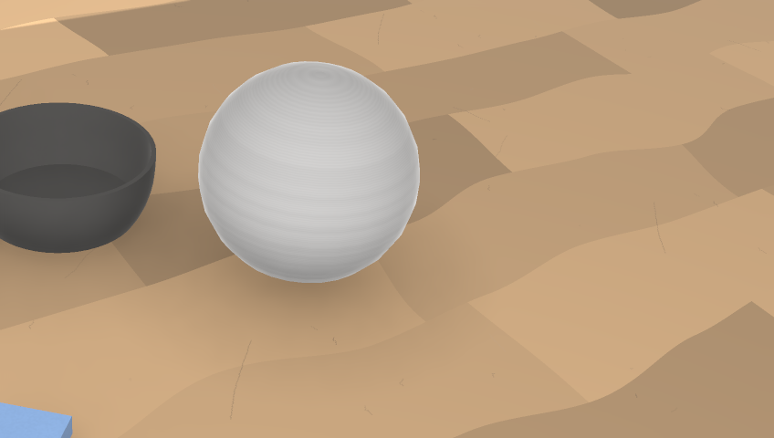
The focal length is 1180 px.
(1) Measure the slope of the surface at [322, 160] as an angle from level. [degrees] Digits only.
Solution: 50
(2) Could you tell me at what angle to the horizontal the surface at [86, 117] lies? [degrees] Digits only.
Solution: 88
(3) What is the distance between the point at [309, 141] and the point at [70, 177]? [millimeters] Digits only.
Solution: 110
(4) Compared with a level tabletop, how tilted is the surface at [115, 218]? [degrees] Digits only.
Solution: 80
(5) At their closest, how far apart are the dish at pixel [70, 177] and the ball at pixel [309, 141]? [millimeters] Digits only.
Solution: 18
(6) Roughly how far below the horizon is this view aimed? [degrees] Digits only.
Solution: 34
